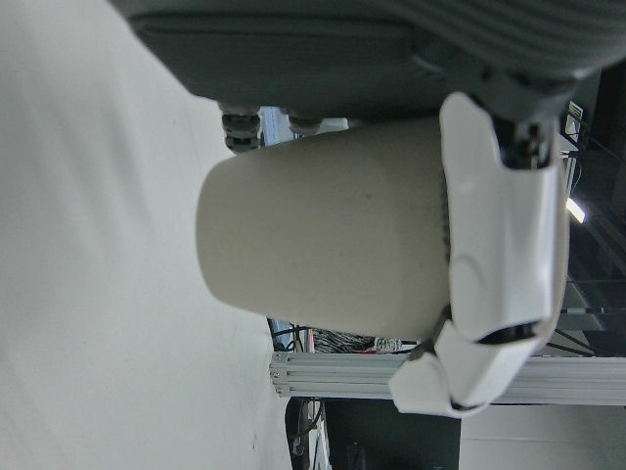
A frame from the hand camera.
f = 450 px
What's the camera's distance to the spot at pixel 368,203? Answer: The range from the camera to the spot at pixel 368,203 is 10.9 centimeters.
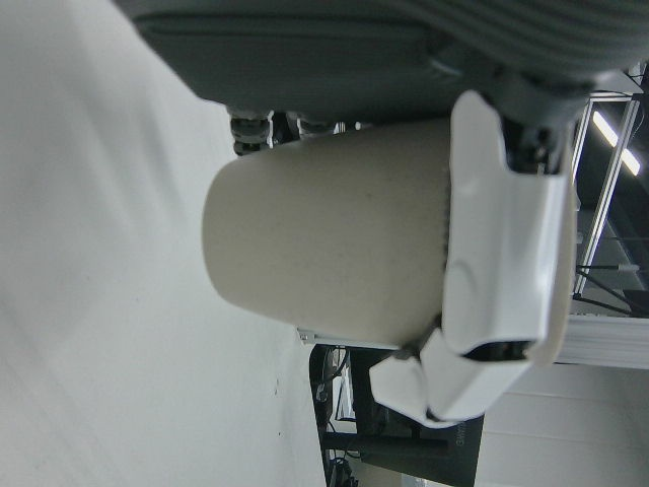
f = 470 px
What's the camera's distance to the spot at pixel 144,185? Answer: The range from the camera to the spot at pixel 144,185 is 31.2 centimeters.
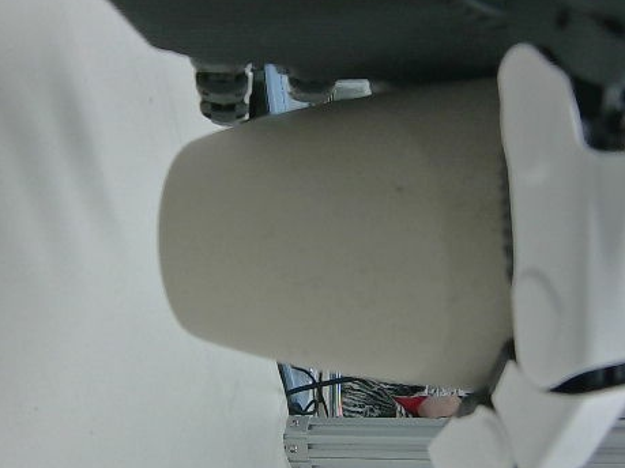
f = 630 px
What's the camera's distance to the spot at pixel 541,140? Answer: The range from the camera to the spot at pixel 541,140 is 7.7 centimeters.
